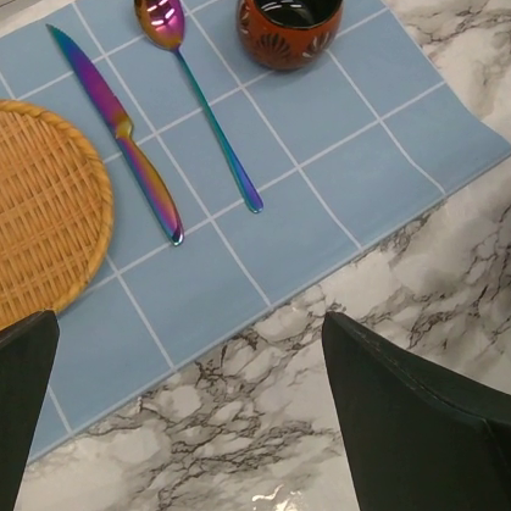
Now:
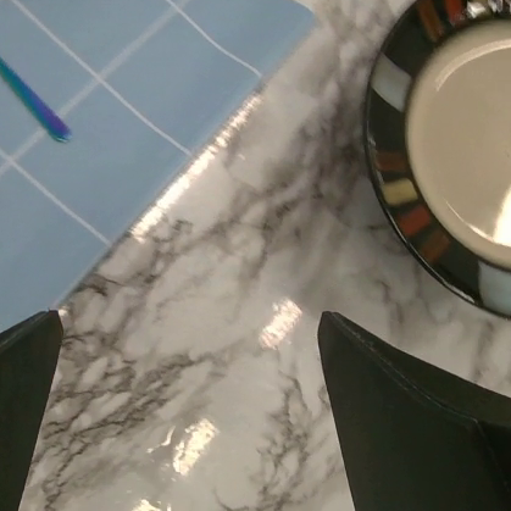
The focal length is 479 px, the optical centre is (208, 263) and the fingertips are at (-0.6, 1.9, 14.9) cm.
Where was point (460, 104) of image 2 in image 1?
out of view
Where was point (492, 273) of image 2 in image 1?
out of view
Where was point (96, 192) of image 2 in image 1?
[272, 260]
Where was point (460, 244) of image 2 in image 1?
out of view
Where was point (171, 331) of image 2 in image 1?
[302, 397]
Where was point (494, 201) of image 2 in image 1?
out of view
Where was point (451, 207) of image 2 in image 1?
out of view
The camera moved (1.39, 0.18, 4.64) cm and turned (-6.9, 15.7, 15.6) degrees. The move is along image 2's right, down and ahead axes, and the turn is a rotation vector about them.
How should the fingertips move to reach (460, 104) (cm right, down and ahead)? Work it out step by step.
Same point in image 1: out of view, so can't triangulate
Estimated depth: about 28.6 cm
Right of the camera: about 15.2 cm
Down from the camera: about -9.6 cm
Offset = (right, down, depth) - fingertips = (15.2, -9.6, 28.6) - (-0.6, 1.9, 14.9) = (15.8, -11.5, 13.7) cm
Is that point where the fingertips would close? no
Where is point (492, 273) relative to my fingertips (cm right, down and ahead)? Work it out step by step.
Same point in image 1: out of view, so can't triangulate
Estimated depth: about 27.2 cm
Right of the camera: about 16.3 cm
Down from the camera: about 0.6 cm
Offset = (right, down, depth) - fingertips = (16.3, 0.6, 27.2) - (-0.6, 1.9, 14.9) = (16.9, -1.3, 12.3) cm
Is that point where the fingertips would close? no
